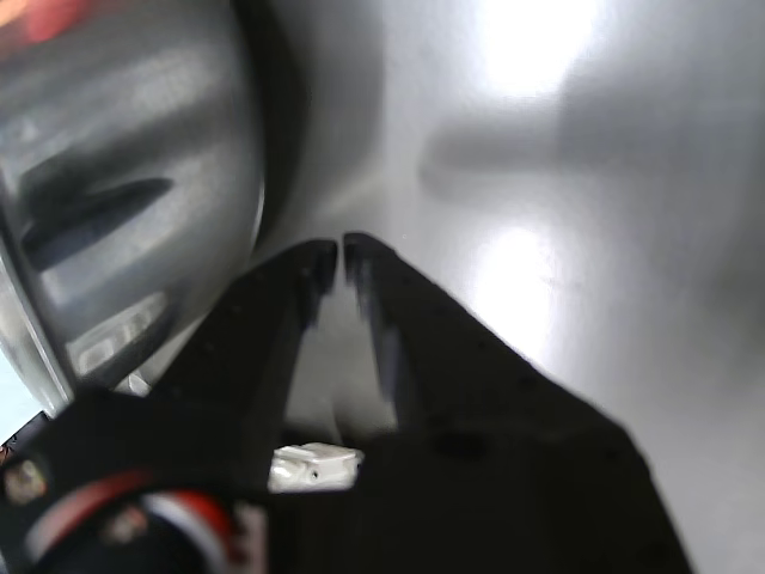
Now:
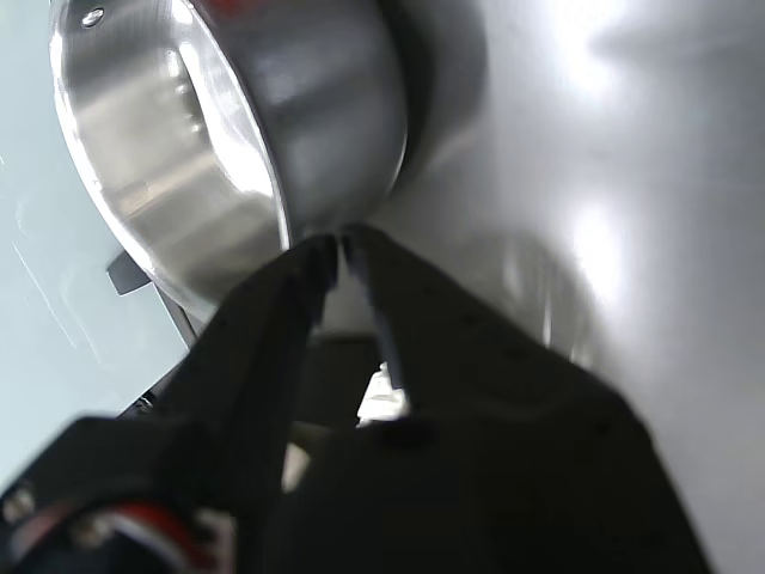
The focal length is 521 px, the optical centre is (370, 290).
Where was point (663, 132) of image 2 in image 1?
[643, 236]
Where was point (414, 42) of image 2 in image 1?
[286, 64]
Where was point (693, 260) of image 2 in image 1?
[650, 405]
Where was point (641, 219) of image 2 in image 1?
[585, 348]
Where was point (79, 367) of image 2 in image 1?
out of view
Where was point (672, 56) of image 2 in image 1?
[680, 123]
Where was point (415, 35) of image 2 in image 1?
[288, 54]
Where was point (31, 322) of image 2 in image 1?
out of view
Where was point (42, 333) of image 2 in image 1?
out of view
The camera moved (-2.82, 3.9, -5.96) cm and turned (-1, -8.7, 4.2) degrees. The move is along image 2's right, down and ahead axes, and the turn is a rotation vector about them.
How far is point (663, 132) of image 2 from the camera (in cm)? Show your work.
Match in image 1: (643, 236)
Lens distortion: too large to triangulate
Estimated depth ≈ 16.0 cm
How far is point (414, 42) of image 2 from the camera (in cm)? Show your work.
Match in image 1: (286, 64)
Lens distortion: too large to triangulate
Estimated depth ≈ 20.6 cm
